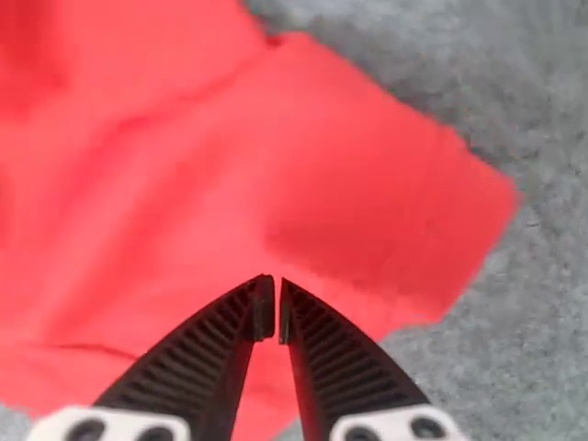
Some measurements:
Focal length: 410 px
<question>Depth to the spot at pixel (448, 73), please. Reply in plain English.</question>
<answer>Seen from the camera, the spot at pixel (448, 73) lies at a depth of 135mm.</answer>
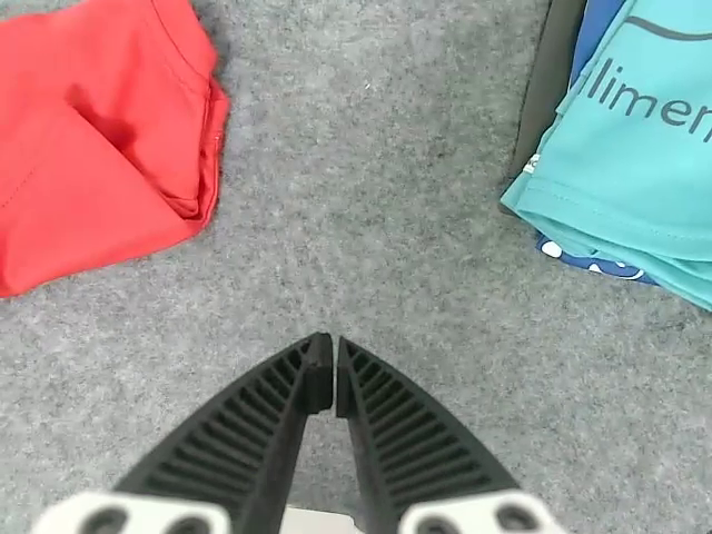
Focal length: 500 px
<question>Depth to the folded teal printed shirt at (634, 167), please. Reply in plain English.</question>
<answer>Seen from the camera, the folded teal printed shirt at (634, 167) lies at a depth of 227mm.</answer>
